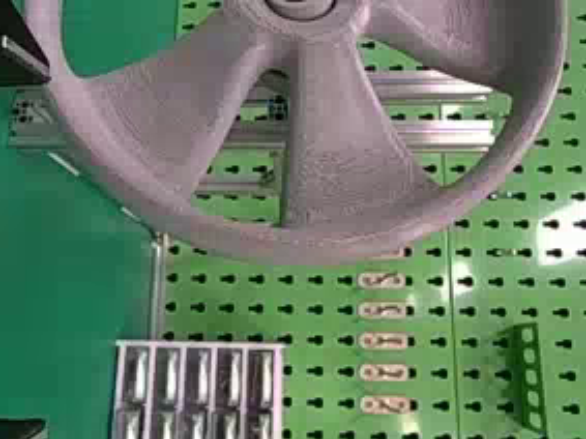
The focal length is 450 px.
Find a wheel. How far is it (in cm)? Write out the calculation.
Position in the image: (148, 114)
Edge pixels: (67, 132), (535, 132)
Size in the image = 535 - 67 = 468 px
Real size ≈ 22.7 cm
Depth = focal length · real size / size in the image = 450 · 22.7 / 468 = 21.8 cm
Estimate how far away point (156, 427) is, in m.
0.58
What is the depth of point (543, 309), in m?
0.72
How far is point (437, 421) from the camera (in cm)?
69.8
